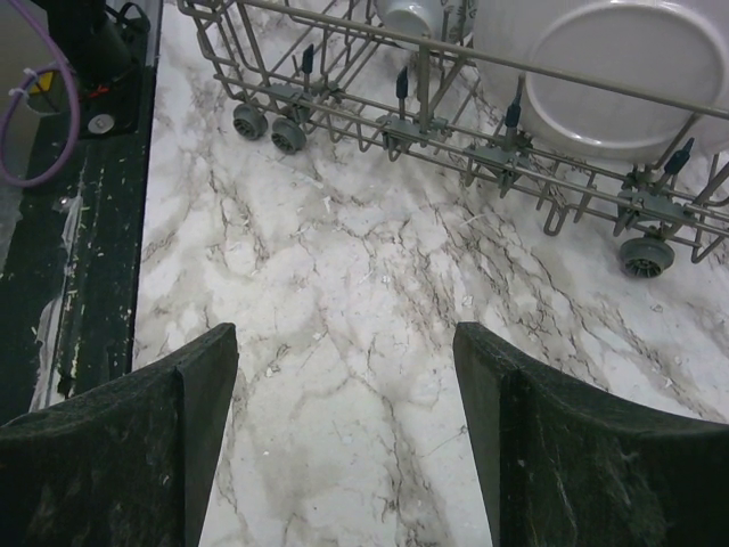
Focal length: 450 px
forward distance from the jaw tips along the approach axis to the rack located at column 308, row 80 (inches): 11.2
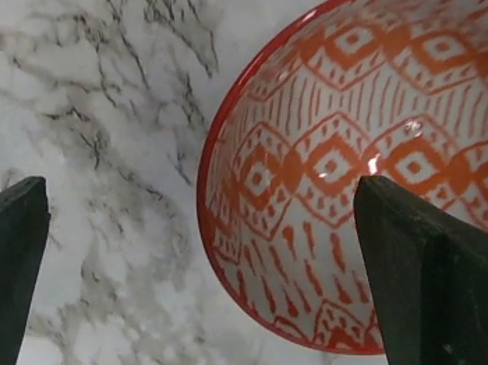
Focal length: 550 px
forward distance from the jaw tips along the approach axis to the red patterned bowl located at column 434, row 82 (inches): 1.7
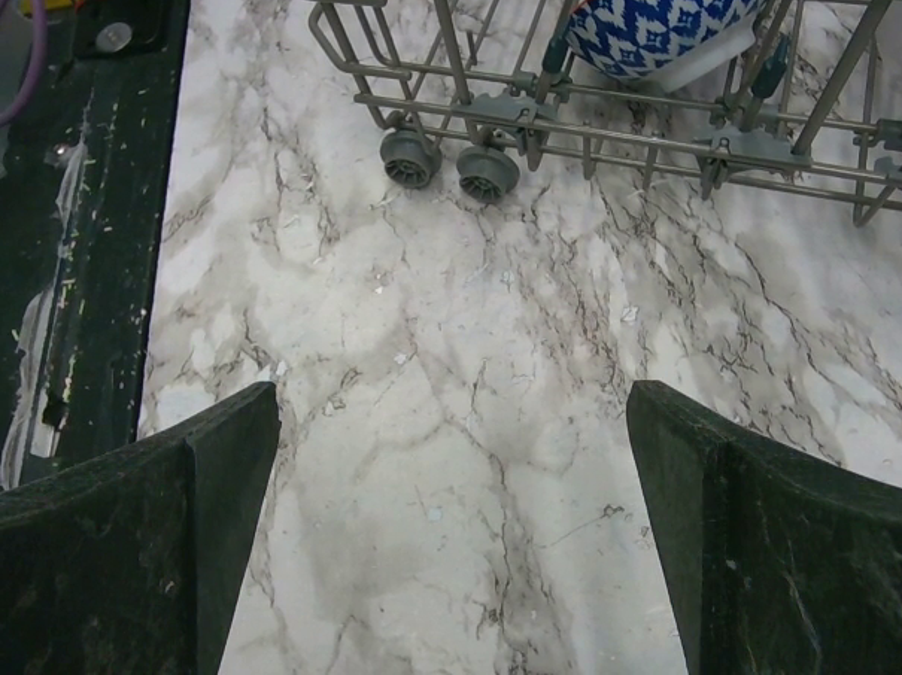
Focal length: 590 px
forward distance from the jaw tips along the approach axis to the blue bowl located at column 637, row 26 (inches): 7.3
